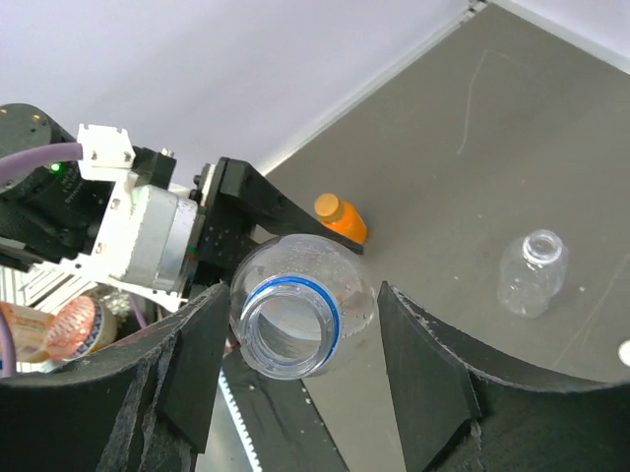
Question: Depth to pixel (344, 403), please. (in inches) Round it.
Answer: 22

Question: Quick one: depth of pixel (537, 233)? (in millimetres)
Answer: 369

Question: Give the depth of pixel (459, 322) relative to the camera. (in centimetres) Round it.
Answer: 56

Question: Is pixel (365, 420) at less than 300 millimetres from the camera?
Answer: Nope.

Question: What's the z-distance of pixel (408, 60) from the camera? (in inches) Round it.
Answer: 31

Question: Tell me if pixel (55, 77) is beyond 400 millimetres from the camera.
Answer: Yep.

